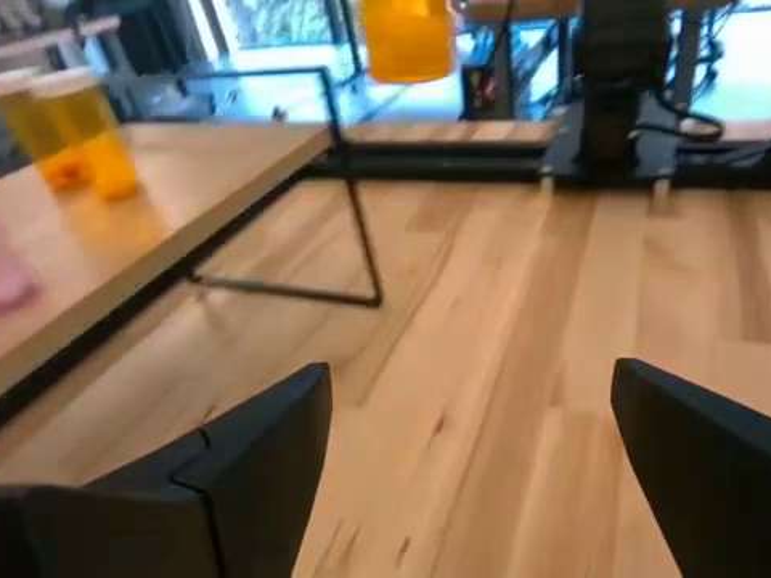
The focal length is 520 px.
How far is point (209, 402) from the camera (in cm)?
35.3
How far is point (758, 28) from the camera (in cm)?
309.3
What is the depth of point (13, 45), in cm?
272.3
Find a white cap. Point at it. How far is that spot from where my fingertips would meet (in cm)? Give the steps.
Where the fingertips would meet: at (471, 385), depth ~ 11.0 cm
White cap: at (69, 81), depth ~ 24.4 cm
Forward = object depth - fingertip depth = 24.4 - 11.0 = 13.4 cm
Right of the fingertips ~ -17.8 cm
Down from the fingertips ~ -12.0 cm
Distance = sqrt(forward**2 + right**2 + down**2) = sqrt(13.4**2 + (-17.8)**2 + (-12.0)**2) = 25.3 cm
